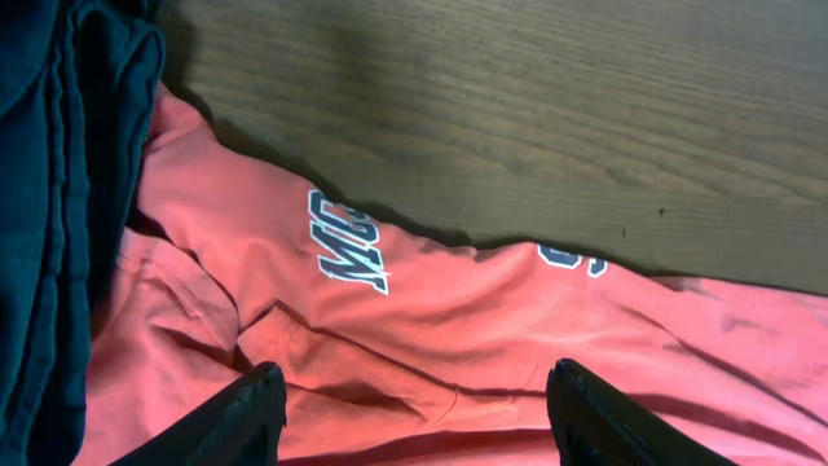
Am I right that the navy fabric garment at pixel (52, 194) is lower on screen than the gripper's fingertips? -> no
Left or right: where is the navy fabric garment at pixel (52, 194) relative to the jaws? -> left
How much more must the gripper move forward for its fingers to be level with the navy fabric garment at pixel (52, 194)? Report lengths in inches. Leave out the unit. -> 3.1
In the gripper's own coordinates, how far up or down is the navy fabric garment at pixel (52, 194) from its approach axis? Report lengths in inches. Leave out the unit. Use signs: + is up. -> 0.6
